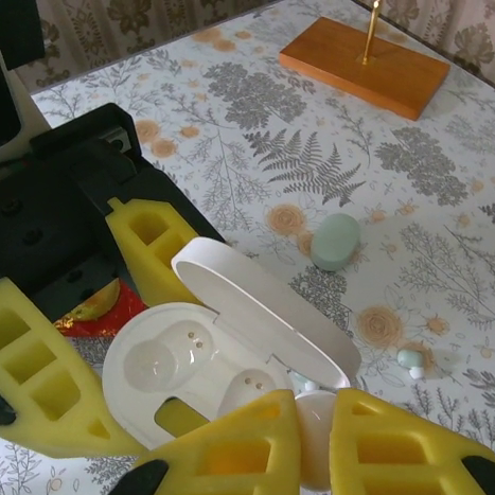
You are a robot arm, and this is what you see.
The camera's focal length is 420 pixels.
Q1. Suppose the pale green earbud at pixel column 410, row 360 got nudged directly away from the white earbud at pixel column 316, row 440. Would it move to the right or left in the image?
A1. Right.

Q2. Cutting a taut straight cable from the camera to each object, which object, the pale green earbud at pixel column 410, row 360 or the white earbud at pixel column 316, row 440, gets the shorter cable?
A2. The white earbud.

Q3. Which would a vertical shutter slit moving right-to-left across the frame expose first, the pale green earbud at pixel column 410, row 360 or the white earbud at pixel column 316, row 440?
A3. The pale green earbud.

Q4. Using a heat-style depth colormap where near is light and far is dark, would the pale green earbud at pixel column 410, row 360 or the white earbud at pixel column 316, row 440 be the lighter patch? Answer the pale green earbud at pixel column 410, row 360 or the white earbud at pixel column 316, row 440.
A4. The white earbud.

